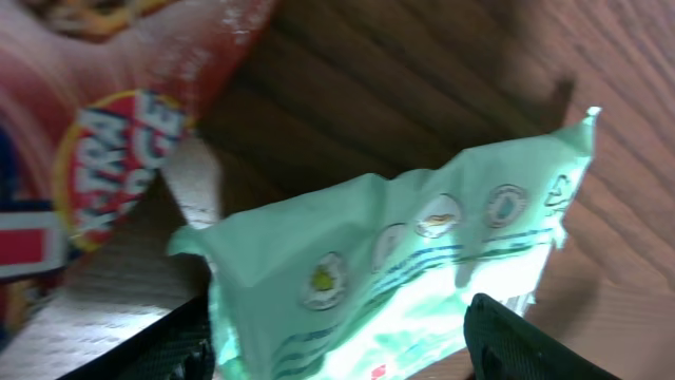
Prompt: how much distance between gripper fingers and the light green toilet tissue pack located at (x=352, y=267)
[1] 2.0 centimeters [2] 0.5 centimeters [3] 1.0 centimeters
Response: [1] 2.0 centimeters

